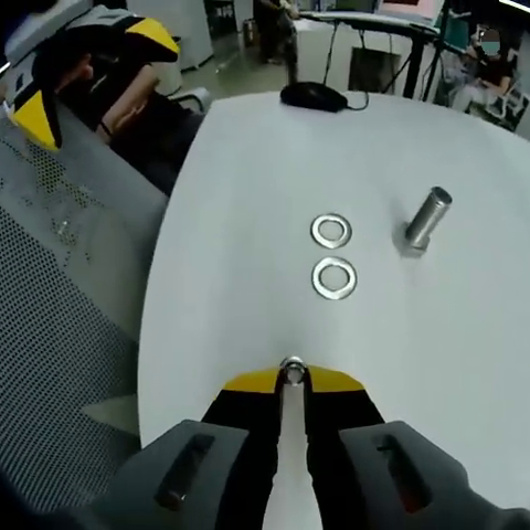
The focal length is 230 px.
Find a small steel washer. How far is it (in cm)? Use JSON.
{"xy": [329, 218], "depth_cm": 20.7}
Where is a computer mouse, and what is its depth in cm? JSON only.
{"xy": [307, 94], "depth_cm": 29.4}
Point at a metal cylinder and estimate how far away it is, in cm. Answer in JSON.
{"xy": [417, 232], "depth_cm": 16.5}
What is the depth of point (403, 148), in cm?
25.7
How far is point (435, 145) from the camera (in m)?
0.265
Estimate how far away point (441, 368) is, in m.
0.141
